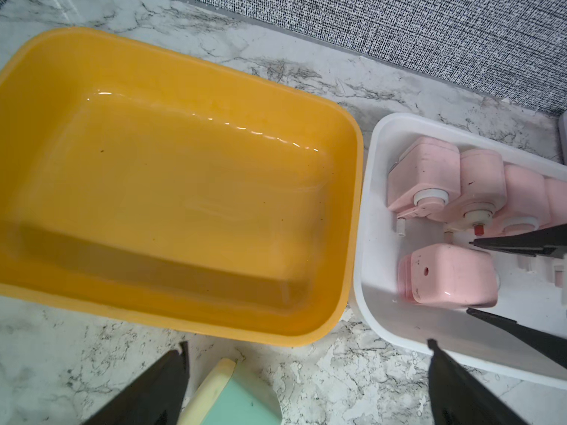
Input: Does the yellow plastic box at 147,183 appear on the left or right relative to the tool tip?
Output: left
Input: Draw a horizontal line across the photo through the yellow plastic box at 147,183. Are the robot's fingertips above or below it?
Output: below
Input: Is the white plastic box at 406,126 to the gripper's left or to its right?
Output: right
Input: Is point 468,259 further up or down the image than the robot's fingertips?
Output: up
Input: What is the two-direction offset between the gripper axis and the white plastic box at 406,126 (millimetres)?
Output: 130 millimetres to the right, 45 millimetres up
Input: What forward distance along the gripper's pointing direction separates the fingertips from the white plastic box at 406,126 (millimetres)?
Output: 261 millimetres
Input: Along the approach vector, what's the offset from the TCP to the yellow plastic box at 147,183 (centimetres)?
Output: 21.1 centimetres
